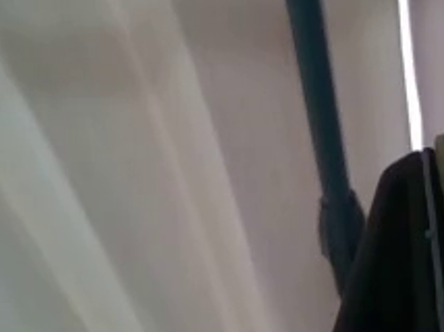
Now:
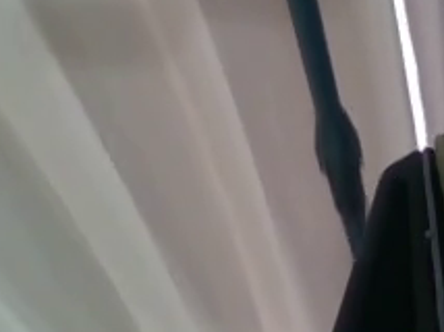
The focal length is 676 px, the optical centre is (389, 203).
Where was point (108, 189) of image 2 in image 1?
[78, 224]
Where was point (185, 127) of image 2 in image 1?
[165, 164]
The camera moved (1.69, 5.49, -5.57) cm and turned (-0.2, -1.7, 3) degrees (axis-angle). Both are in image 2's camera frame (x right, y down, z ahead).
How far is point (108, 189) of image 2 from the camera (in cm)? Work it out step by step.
Match in image 1: (78, 224)
Lens distortion: small
Corrected for the turn = (78, 224) rotated by (0.2, 1.7, -3) degrees = (103, 237)
Parallax in y = 237 - 189 = 48 px
Pixels from centre = 237 - 203 = 34 px
Depth = (focal length * move down - pixels from centre * move ahead) / parallax = (676 * 5.49 - 34 * (-5.57)) / 48 = (3711.24 - (-189.38)) / 48 = 3900.62 / 48 = 81.3 cm
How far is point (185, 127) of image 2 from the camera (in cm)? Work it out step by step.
Match in image 1: (165, 164)
Lens distortion: small
Corrected for the turn = (165, 164) rotated by (0.2, 1.7, -3) degrees = (185, 173)
Parallax in y = 173 - 127 = 46 px
Pixels from centre = 173 - 203 = -30 px
Depth = (focal length * move down - pixels from centre * move ahead) / parallax = (676 * 5.49 - (-30) * (-5.57)) / 46 = (3711.24 - 167.1) / 46 = 3544.14 / 46 = 77.0 cm
